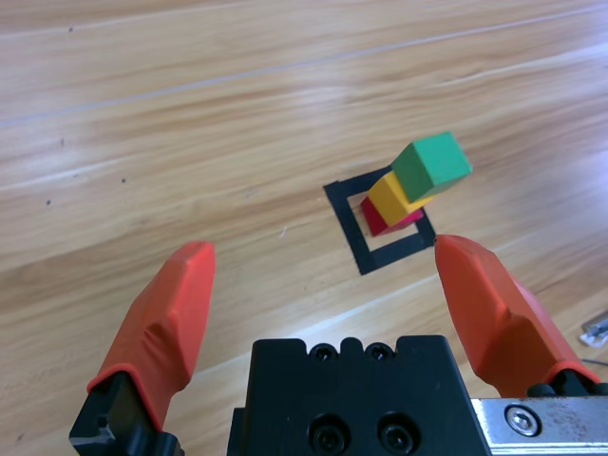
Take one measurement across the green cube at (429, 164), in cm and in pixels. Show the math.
Actual span ≈ 5.6 cm
Endpoints: (399, 180), (461, 149)
Apparent span = √((461 − 399)² + (180 − 149)²) = 69 px
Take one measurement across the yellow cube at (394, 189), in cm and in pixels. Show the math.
Actual span ≈ 4.0 cm
Endpoints: (385, 175), (411, 212)
Apparent span = √((411 − 385)² + (212 − 175)²) = 45 px
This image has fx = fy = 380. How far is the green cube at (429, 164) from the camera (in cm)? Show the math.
Depth = focal length × actual span / apparent span = 380 × 5.6 / 69 = 30.8 cm
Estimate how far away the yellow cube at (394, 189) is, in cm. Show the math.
Depth = focal length × actual span / apparent span = 380 × 4.0 / 45 = 33.8 cm
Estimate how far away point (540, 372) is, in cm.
9.2
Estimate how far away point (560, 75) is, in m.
0.53
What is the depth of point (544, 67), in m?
0.53
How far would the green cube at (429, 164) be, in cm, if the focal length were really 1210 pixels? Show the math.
Depth = focal length × actual span / apparent span = 1210 × 5.6 / 69 = 98.2 cm
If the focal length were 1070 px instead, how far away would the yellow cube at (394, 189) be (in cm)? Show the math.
Depth = focal length × actual span / apparent span = 1070 × 4.0 / 45 = 95.1 cm
